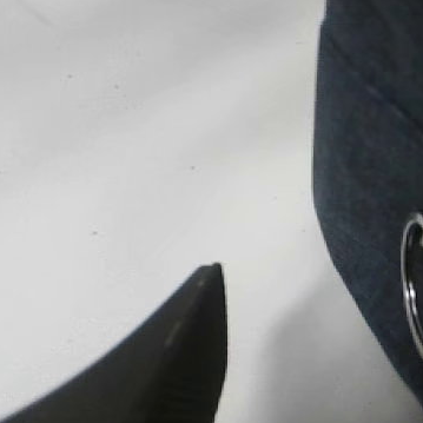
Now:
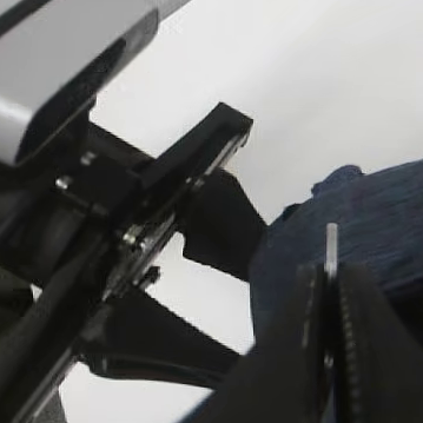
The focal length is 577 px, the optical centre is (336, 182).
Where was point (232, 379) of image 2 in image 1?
on the gripper
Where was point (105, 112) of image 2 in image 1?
out of view
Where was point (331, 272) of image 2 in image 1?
on the gripper
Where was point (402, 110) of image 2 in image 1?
out of view
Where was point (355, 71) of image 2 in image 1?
out of view
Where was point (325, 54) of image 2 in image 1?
out of view
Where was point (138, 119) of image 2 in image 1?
out of view
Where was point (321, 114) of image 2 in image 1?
out of view
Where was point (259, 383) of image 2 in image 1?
on the gripper
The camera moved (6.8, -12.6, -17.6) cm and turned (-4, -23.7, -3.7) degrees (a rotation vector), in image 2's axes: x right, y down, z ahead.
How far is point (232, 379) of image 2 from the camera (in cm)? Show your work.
Match in image 1: it moves with the camera, so can't triangulate
Depth ≈ 7.8 cm
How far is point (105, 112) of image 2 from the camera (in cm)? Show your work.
Match in image 1: out of view, so can't triangulate
Depth ≈ 61.5 cm
